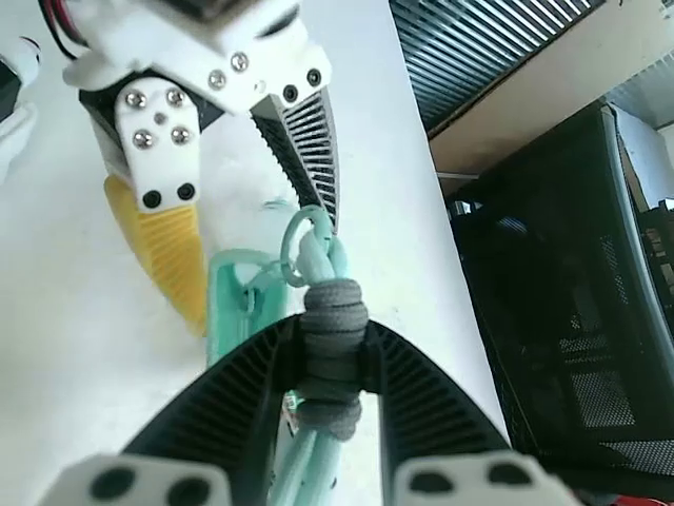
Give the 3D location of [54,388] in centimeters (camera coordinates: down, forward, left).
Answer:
(7.7, 27.3, 16.8)

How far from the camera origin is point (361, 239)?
47.8cm

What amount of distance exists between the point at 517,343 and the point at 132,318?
21.87 inches

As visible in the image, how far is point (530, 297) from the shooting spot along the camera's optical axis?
2.245 feet

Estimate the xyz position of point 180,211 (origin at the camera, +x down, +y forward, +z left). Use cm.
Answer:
(-1.3, 15.1, 5.3)

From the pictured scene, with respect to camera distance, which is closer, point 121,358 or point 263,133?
point 263,133

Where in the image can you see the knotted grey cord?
(334, 317)

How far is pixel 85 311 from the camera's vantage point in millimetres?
295

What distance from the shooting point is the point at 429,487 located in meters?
0.072

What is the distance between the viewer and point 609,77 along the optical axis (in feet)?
3.792

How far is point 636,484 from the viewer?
1.802ft

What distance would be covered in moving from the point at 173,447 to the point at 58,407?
9.47 inches

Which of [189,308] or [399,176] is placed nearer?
[189,308]

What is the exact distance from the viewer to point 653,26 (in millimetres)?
1008

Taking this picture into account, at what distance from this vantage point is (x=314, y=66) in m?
0.152

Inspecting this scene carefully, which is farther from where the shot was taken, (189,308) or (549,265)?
(549,265)

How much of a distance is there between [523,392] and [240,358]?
667mm

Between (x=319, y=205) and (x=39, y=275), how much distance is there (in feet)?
0.665
